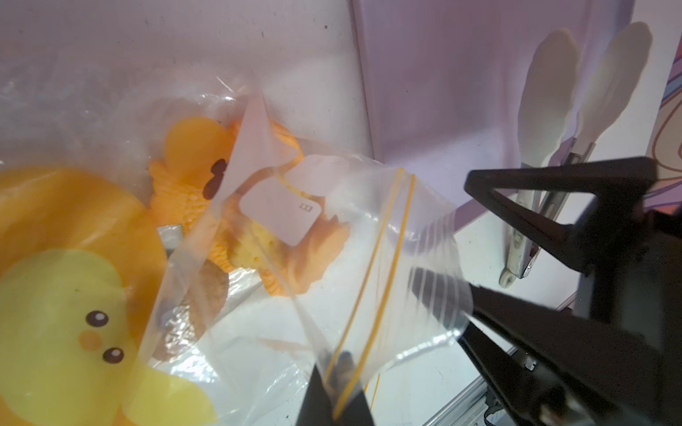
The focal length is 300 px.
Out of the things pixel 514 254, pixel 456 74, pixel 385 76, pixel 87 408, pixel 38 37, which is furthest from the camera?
pixel 514 254

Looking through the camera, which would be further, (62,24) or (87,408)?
(87,408)

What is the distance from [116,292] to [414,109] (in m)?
0.182

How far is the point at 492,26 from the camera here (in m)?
0.207

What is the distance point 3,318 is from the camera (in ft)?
0.328

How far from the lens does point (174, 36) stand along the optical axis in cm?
11.4

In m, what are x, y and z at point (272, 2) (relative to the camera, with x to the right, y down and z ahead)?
(-0.031, -0.088, 0.129)

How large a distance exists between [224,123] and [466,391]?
0.410 m

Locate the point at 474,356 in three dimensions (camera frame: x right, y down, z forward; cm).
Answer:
(6.5, 6.5, 15.0)

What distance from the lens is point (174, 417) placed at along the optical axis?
142mm

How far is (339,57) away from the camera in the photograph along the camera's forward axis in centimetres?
15.4

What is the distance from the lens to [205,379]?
15.8 centimetres

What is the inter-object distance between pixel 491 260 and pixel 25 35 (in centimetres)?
36.0

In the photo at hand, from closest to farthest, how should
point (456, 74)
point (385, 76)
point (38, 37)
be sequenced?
point (38, 37)
point (385, 76)
point (456, 74)

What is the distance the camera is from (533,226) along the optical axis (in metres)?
0.186

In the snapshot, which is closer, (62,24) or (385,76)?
(62,24)

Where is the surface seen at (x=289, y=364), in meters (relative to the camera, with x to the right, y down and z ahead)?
(-0.036, 0.097, 0.206)

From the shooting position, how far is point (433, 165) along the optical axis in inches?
8.67

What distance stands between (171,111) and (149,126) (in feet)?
0.034

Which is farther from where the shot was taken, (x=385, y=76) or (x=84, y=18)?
(x=385, y=76)

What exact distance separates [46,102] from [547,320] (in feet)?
0.647

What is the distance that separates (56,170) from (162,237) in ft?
0.143

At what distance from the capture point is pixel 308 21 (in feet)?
0.458
